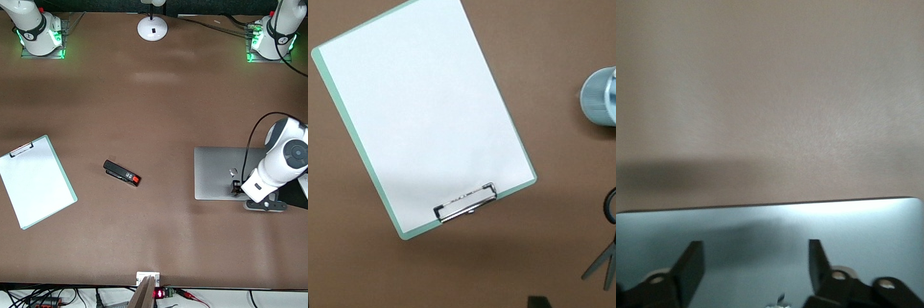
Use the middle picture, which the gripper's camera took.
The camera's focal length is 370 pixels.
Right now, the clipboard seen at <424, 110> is 40 cm from the gripper tips.
